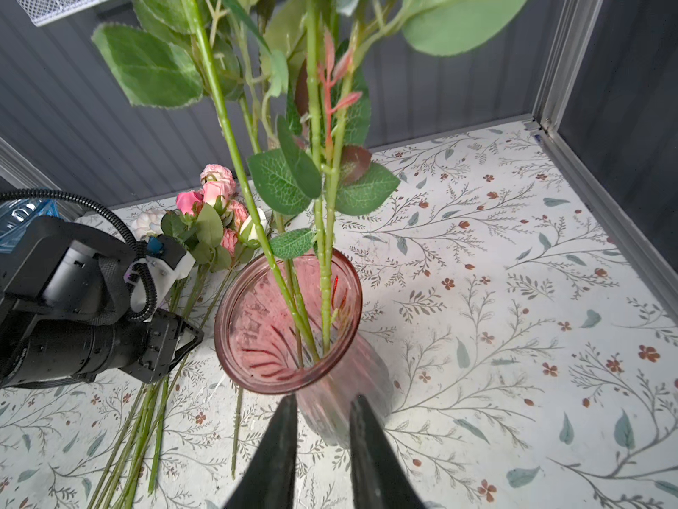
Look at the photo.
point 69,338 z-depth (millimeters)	234
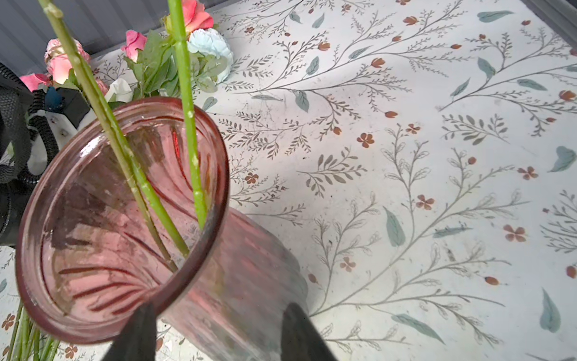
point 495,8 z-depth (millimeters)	410
